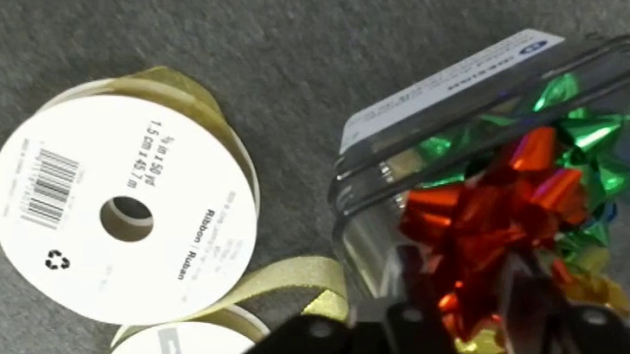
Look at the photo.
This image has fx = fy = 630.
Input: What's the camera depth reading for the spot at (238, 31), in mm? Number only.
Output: 246
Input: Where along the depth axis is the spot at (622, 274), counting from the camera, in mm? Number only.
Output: 203
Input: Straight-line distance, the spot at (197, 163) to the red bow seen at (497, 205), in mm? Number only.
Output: 121
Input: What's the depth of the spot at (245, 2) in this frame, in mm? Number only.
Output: 242
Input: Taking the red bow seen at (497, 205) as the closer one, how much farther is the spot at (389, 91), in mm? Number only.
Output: 92
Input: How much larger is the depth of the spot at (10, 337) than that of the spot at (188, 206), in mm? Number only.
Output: 47
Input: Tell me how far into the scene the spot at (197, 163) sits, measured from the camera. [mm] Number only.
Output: 243
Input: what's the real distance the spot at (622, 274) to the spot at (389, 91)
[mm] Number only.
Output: 112
